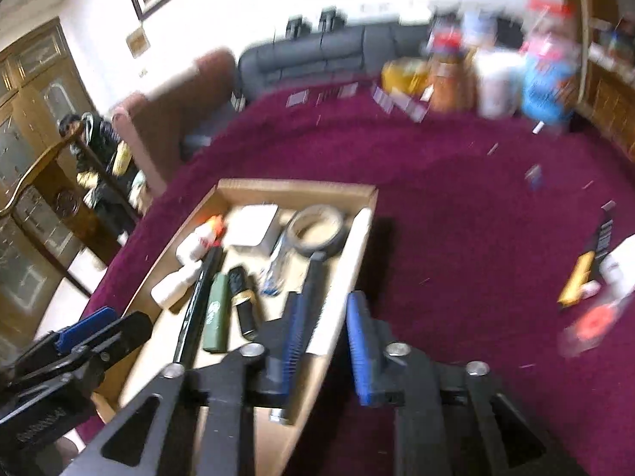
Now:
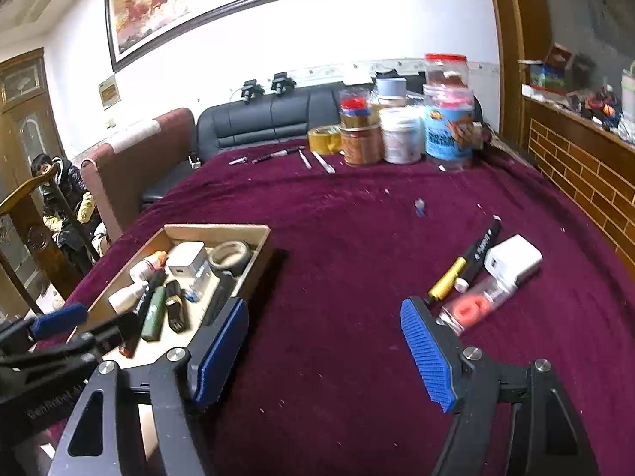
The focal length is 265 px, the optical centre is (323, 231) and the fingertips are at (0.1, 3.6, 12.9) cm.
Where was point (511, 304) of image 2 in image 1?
[625, 318]
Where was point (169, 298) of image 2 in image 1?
[237, 294]
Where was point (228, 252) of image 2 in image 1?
[313, 220]
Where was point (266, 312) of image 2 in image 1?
[378, 314]
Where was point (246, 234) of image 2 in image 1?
[336, 195]
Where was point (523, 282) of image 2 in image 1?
out of view
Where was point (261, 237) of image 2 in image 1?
[359, 200]
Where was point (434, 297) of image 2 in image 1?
[568, 303]
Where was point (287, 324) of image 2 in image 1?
[409, 333]
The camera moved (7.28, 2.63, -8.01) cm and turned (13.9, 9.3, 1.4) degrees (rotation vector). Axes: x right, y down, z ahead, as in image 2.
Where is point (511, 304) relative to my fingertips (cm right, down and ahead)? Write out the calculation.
In image 1: (625, 318)
Lens distortion: too large to triangulate
Depth ≈ 21.0 cm
Right of the camera ≈ 19.1 cm
Down from the camera ≈ 7.5 cm
From the fingertips = (right, down, depth) - fingertips = (19.1, 7.5, 21.0) - (0.1, 3.6, 12.9) = (19.0, 3.9, 8.1) cm
Between the fingers? no
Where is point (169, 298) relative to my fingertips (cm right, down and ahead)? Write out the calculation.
In image 1: (237, 294)
Lens distortion: too large to triangulate
Depth ≈ 25.9 cm
Right of the camera ≈ -17.6 cm
Down from the camera ≈ 7.7 cm
From the fingertips = (right, down, depth) - fingertips = (-17.6, 7.7, 25.9) - (0.1, 3.6, 12.9) = (-17.7, 4.1, 13.0) cm
Between the fingers? no
